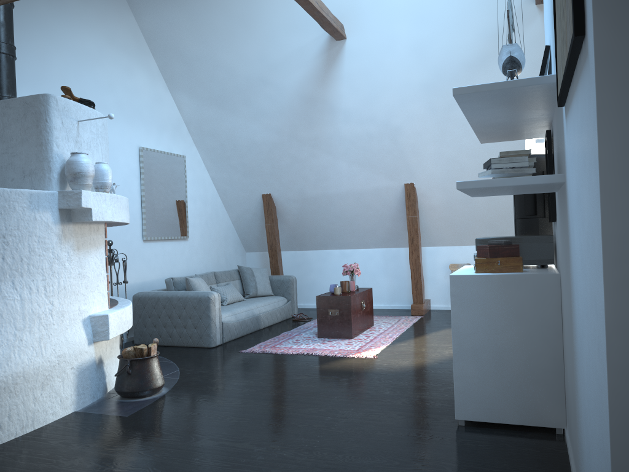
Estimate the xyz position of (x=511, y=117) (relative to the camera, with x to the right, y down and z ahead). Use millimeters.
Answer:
(1138, -681, 3139)

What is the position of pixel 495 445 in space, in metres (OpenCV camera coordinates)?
(1.00, 1.15, 3.00)

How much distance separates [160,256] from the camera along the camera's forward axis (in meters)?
7.25

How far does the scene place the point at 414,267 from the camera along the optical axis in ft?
25.5

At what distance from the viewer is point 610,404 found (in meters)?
1.26

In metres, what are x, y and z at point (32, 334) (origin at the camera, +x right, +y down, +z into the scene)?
(-1.88, 0.65, 3.64)

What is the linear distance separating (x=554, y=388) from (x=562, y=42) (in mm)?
2027

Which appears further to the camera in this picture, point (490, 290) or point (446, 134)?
point (446, 134)

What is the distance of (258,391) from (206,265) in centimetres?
427

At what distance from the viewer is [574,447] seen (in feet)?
8.21

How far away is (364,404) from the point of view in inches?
150

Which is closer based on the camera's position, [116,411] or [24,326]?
[24,326]

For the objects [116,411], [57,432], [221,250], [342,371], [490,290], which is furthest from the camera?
[221,250]

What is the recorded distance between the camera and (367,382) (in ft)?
14.3

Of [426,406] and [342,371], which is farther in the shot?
[342,371]

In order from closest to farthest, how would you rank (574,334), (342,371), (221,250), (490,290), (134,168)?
(574,334) < (490,290) < (342,371) < (134,168) < (221,250)

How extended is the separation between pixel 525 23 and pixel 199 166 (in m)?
4.80

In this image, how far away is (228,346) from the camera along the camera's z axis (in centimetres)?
608

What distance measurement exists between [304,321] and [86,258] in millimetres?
3888

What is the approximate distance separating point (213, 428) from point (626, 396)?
8.98 ft

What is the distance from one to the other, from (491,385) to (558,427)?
42 cm

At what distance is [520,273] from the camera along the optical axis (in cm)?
319

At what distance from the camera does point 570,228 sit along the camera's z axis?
222 cm
